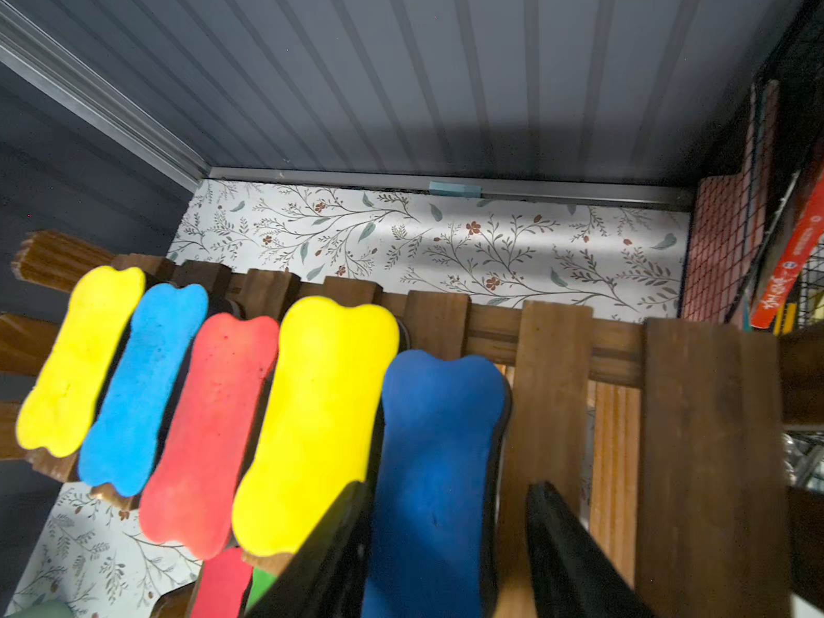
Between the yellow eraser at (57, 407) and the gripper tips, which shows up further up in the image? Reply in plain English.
In the image, the yellow eraser at (57, 407) appears further up.
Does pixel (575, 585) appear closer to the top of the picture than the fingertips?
No.
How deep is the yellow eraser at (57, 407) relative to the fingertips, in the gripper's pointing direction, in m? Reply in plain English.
Around 0.041 metres forward.
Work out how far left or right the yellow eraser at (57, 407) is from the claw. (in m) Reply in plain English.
About 0.155 metres left.
